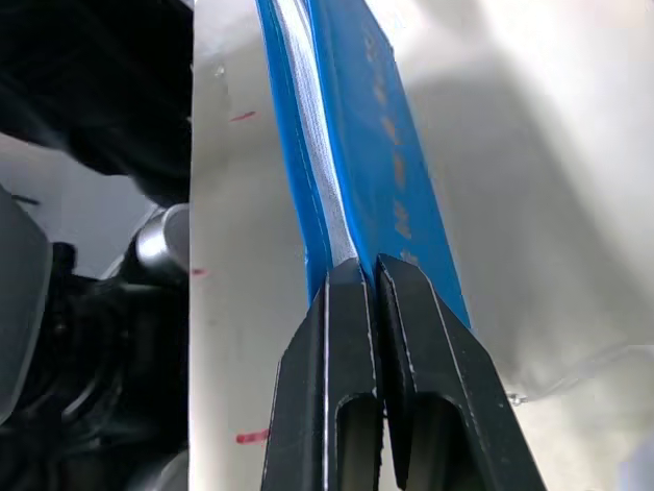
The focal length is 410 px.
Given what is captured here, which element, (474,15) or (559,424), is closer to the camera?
(559,424)

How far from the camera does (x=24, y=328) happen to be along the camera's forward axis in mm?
219

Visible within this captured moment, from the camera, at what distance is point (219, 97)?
0.306 metres

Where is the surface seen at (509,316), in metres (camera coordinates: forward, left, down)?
(0.166, -0.074, 0.029)

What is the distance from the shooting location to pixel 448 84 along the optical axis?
9.04 inches

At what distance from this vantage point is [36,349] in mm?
251

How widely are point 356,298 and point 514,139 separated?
16.4cm

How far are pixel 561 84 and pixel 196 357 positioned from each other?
23.1 cm

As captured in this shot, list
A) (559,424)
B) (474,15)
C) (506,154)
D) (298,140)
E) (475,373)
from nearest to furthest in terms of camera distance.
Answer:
(475,373) < (298,140) < (559,424) < (506,154) < (474,15)

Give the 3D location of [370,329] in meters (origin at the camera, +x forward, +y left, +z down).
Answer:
(0.066, -0.007, 0.014)

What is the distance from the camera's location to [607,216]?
0.553ft

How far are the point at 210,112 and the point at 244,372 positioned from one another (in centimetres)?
19.5

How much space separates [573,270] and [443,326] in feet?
0.413

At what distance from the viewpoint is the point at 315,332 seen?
0.219ft

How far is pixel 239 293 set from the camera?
22.1 centimetres

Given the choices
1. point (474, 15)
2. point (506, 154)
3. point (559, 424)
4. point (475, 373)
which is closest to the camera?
point (475, 373)

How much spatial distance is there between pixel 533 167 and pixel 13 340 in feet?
0.897

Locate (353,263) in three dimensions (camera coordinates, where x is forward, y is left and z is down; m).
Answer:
(0.089, -0.006, 0.004)

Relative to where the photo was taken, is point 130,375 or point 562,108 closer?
point 562,108

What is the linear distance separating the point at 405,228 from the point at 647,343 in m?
0.098

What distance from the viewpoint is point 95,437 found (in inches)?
11.08

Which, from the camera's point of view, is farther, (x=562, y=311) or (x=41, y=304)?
(x=41, y=304)

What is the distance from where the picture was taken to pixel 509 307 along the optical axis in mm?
167
